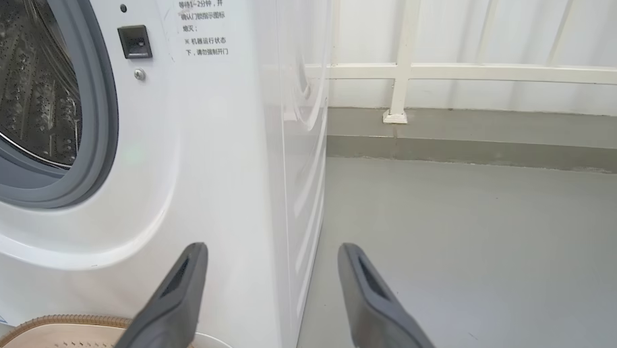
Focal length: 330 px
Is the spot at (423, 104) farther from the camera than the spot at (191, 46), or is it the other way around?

spot at (423, 104)

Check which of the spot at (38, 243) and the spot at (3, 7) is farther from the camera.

spot at (3, 7)

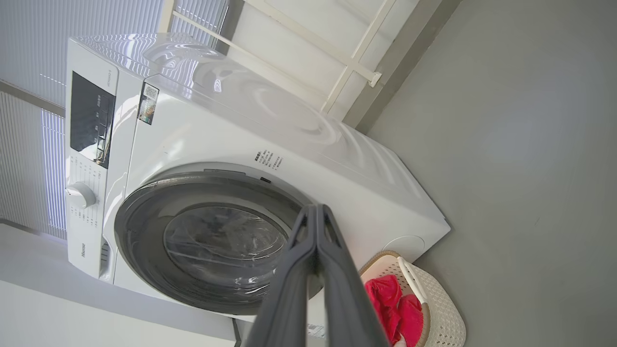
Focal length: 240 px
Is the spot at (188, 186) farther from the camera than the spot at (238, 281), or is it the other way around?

spot at (238, 281)

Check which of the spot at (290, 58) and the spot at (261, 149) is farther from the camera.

spot at (290, 58)

